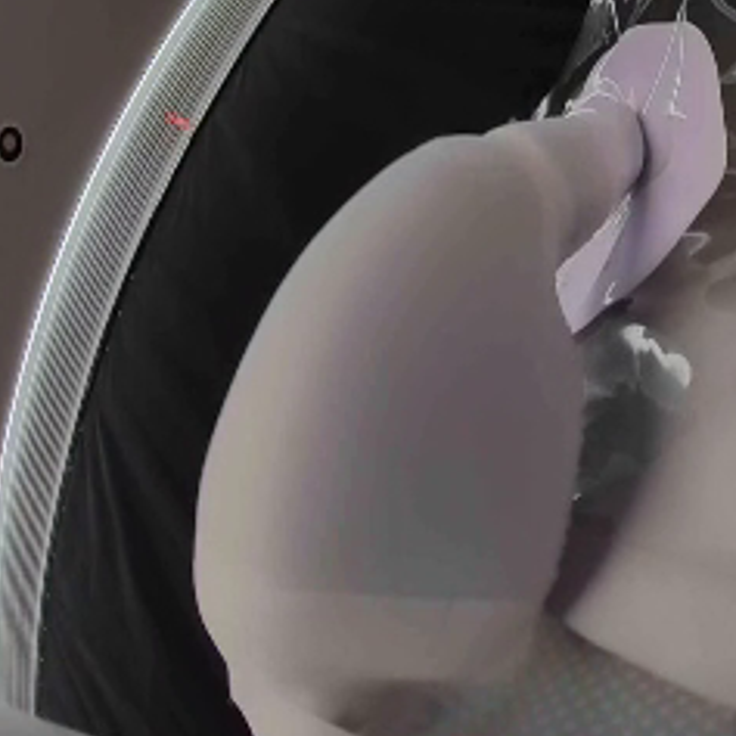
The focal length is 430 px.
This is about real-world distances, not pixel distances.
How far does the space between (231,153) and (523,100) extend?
2.789 feet

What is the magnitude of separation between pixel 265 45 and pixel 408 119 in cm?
69.8

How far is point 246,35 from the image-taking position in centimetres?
126.4

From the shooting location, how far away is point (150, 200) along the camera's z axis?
1.311 metres

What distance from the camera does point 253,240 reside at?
1031 mm

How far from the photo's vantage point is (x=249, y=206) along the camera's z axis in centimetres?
106.3

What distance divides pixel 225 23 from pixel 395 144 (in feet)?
2.810

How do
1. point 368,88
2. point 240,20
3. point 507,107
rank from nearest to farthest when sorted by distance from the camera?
point 507,107 → point 368,88 → point 240,20

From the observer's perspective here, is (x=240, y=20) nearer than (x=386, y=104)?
No

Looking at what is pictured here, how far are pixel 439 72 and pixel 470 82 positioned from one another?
0.285 feet

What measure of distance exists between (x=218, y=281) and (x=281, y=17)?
73.5cm

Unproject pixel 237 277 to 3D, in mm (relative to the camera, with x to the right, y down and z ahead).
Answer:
(-324, -161, 1037)

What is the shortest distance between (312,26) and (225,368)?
0.809 meters

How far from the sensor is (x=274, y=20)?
4.016 feet

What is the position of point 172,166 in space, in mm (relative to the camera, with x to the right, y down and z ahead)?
(-681, -480, 1316)

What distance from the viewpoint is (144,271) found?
4.262 feet

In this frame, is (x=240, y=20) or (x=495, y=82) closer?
(x=495, y=82)

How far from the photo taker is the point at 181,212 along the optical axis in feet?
4.073

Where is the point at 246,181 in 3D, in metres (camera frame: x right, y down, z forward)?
(-0.340, -0.374, 1.093)

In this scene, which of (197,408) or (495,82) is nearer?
(495,82)

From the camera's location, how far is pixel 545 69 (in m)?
0.662

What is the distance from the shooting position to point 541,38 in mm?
678

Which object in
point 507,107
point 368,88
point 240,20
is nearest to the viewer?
point 507,107
